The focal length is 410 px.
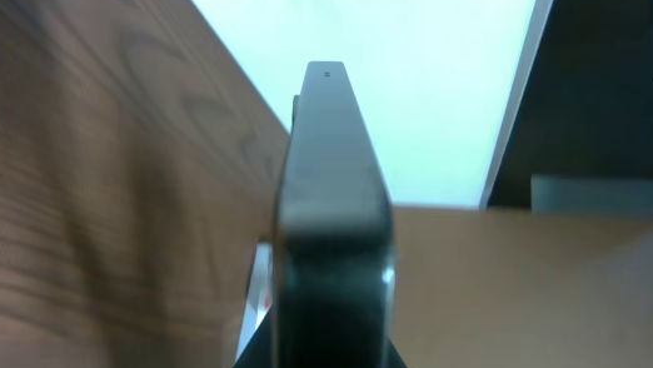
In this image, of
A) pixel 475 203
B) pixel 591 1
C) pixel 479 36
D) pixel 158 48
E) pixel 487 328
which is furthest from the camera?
pixel 475 203

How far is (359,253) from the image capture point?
0.162 feet

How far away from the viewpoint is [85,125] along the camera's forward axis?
1.050 ft

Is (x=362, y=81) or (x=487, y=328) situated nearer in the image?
(x=362, y=81)

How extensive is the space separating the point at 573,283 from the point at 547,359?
16.7 centimetres

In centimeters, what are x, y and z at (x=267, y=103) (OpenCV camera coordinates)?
(-9.6, -13.0, 65.0)

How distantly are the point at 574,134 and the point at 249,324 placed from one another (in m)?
0.666

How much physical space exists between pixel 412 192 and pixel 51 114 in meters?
0.792

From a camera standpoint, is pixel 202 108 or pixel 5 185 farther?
pixel 202 108

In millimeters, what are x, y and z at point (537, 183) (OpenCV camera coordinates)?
(502, -2, 968)

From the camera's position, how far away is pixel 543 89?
0.634m

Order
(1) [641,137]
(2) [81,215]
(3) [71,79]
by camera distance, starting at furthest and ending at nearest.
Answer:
(1) [641,137] → (2) [81,215] → (3) [71,79]

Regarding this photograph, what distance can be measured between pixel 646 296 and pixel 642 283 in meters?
0.024

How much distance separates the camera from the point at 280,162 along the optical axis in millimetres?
721

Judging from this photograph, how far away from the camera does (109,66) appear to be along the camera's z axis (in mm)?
339

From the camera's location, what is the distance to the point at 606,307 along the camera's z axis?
83.3 centimetres

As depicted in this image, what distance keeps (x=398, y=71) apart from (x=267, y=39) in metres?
0.172

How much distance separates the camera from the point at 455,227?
3.236 ft

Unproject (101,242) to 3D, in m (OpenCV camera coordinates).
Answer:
(-0.192, 0.050, 0.346)

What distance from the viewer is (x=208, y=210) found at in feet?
1.653

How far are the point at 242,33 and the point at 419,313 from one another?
0.732 metres

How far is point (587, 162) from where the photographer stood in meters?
0.859

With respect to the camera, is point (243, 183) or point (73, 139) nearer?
point (73, 139)
